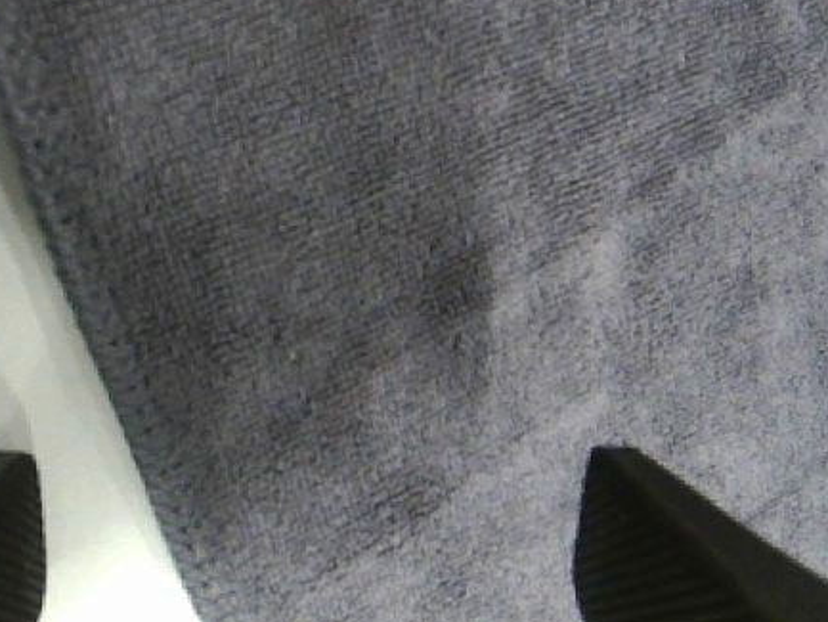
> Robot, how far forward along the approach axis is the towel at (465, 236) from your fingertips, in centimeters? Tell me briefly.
Around 3.5 centimeters forward.
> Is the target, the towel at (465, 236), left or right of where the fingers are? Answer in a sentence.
I'm going with right.
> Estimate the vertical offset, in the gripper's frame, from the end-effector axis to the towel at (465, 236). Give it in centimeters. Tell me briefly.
A correction of 2.6 centimeters up.
